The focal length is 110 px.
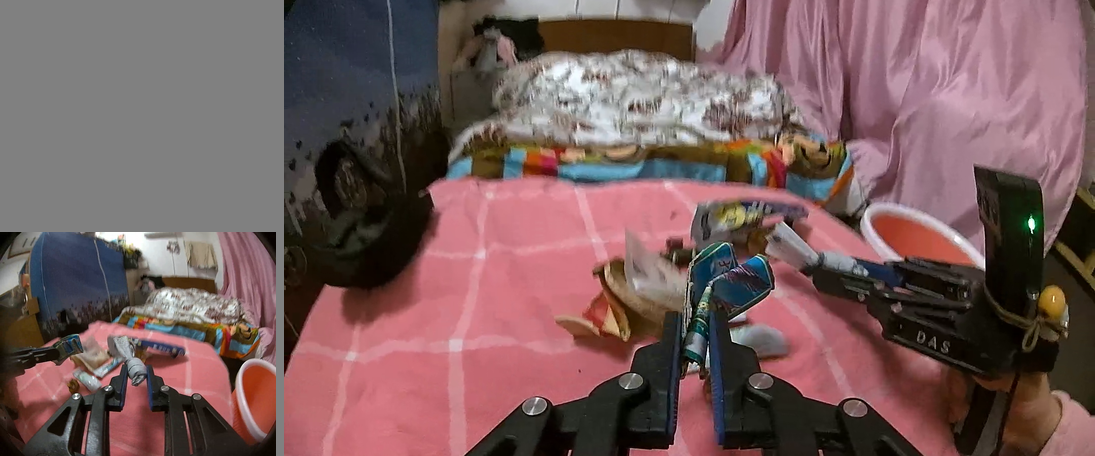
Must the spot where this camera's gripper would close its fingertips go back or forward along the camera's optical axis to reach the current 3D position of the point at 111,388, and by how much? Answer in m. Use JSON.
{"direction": "back", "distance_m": 0.054}

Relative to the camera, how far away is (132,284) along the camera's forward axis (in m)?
2.016

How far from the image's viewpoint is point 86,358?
189mm

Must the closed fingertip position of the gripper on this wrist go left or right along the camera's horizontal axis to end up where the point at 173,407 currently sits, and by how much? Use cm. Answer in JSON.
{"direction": "right", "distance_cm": 2.3}

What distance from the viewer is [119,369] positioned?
0.603 ft

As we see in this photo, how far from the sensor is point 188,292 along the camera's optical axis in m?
1.214

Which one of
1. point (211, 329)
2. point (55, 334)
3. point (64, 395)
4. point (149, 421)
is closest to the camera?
point (149, 421)

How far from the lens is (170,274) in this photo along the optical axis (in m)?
2.008

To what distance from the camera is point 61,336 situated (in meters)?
0.317

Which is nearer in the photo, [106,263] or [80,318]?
[80,318]

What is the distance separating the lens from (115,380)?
90mm

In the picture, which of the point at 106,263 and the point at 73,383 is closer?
the point at 73,383

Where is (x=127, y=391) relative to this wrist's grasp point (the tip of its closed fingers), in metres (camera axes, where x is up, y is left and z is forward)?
(-0.035, 0.013, 0.011)

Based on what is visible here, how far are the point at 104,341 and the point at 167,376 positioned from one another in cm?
20.6

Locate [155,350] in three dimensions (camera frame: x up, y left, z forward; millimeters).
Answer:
(-19, -43, 222)

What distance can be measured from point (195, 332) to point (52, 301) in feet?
3.602

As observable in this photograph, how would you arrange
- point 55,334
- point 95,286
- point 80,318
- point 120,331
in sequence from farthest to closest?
point 95,286 > point 80,318 > point 55,334 > point 120,331

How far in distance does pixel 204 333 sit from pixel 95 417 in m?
0.617

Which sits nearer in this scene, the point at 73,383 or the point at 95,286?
the point at 73,383

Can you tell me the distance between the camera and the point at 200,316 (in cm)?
63.5

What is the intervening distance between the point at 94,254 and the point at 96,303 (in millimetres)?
681

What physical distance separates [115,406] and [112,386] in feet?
0.059

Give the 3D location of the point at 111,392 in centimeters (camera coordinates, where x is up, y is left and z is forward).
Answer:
(-3.9, 1.8, 7.3)

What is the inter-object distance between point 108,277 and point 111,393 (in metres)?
1.504

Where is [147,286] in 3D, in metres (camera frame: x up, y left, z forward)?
(1.131, -0.238, 1.979)

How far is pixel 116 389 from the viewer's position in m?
0.078

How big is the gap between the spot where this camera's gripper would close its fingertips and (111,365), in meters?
0.077
